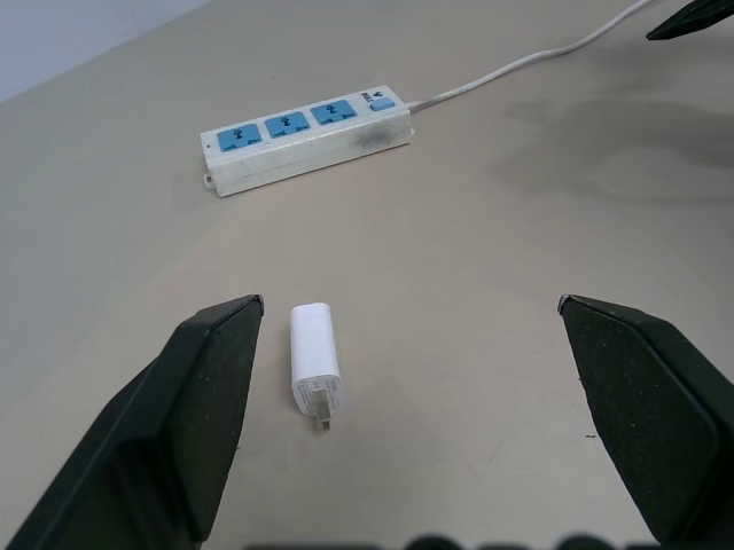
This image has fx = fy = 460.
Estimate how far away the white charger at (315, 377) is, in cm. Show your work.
Physical size ≈ 6.7 cm
Opposite edges: (303, 305), (325, 430)
Size in pixels = sqrt((325 - 303)^2 + (430 - 305)^2) = 127 px
Depth = focal length * physical size / size in pixels = 460 * 6.7 / 127 = 24.3 cm
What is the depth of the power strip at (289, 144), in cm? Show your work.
Physical size ≈ 17.0 cm
Opposite edges: (208, 166), (410, 112)
Size in pixels = sqrt((410 - 208)^2 + (166 - 112)^2) = 209 px
Depth = focal length * physical size / size in pixels = 460 * 17.0 / 209 = 37.4 cm
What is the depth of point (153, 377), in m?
0.065
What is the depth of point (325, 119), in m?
0.376
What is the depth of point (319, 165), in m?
0.386
